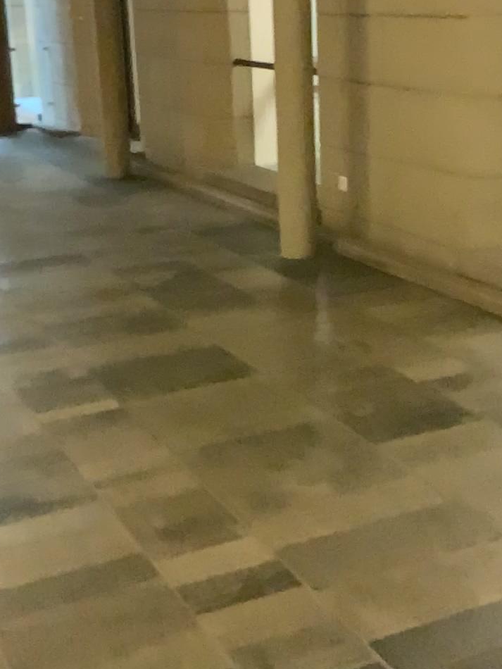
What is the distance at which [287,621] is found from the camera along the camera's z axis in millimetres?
2740

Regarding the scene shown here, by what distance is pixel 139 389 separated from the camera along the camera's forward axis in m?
4.25

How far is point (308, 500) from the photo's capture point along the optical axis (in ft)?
11.0

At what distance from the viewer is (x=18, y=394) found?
428cm

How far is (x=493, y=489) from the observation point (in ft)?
11.0

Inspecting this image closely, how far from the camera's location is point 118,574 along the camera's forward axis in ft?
9.84

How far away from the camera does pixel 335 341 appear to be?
4659mm

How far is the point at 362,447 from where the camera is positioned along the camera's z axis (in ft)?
12.1
